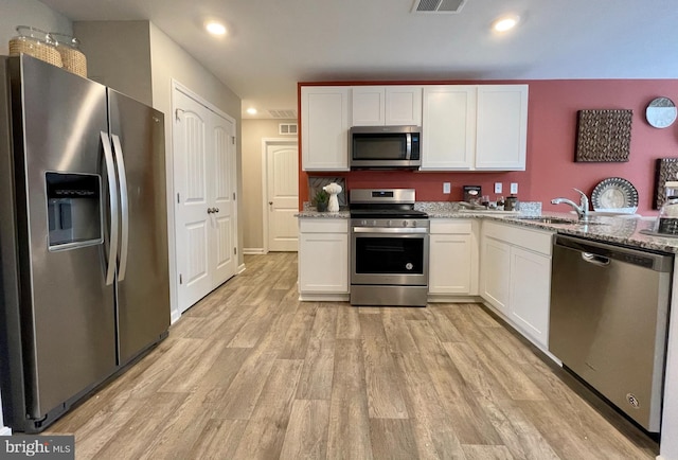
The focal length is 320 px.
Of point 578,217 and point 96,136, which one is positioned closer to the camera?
point 96,136

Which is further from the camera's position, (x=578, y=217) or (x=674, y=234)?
(x=578, y=217)

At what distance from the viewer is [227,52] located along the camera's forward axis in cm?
296

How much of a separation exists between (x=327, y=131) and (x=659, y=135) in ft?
12.2

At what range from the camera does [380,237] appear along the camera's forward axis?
10.3 feet

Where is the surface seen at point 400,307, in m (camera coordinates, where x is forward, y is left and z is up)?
(3.17, -0.61, -0.77)

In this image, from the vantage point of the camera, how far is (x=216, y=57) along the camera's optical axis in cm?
308

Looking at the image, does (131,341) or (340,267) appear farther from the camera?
(340,267)

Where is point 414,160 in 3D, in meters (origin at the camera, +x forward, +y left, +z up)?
(3.37, -0.79, 0.73)

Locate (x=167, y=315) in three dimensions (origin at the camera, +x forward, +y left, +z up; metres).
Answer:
(2.38, 1.27, -0.63)

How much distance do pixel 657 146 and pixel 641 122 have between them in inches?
12.9

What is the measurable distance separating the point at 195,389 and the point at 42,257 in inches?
39.0

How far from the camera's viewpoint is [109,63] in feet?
8.07

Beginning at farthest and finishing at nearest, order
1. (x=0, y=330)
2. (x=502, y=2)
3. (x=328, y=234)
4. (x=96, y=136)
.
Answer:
(x=328, y=234) > (x=502, y=2) > (x=96, y=136) > (x=0, y=330)

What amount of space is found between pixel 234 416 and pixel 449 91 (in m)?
3.40

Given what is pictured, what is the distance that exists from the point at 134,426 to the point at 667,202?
2764 millimetres

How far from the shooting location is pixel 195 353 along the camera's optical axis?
7.22ft

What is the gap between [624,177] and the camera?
3650 mm

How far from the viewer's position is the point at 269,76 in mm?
3574

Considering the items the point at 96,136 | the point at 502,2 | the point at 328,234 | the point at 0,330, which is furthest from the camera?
the point at 328,234

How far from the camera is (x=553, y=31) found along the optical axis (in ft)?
8.50

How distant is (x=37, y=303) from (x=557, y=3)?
349cm

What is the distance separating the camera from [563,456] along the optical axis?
1.32 metres
